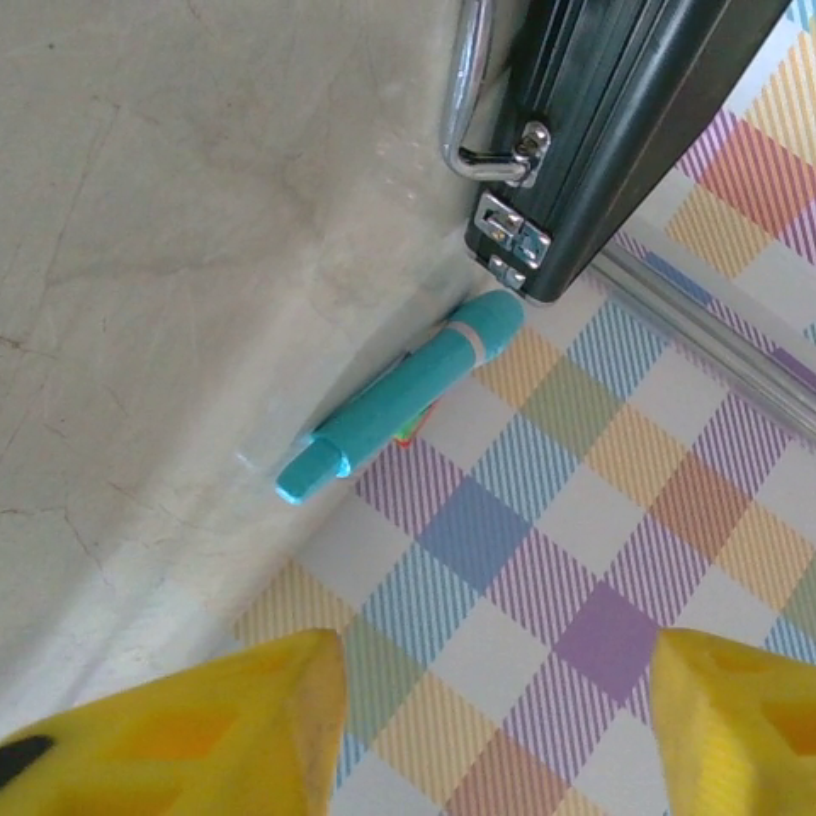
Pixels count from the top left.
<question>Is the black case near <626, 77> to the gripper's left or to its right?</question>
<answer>right</answer>
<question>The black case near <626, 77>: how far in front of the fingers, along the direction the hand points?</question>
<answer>approximately 19.3 cm</answer>
